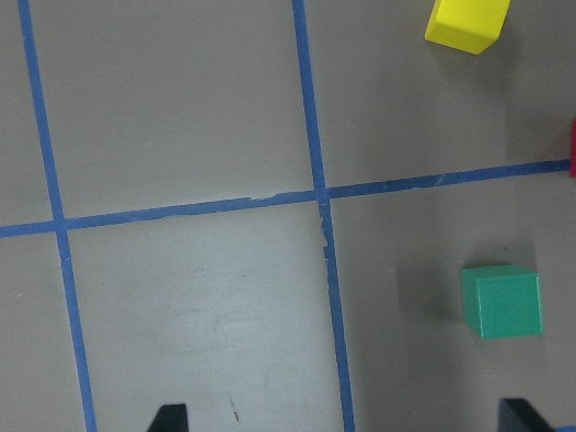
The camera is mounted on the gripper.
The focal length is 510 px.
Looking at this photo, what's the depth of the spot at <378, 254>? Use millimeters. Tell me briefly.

451 mm, roughly.

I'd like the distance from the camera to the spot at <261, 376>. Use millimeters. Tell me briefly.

Roughly 467 mm.

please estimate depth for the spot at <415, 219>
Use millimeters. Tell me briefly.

The depth is 447 mm.

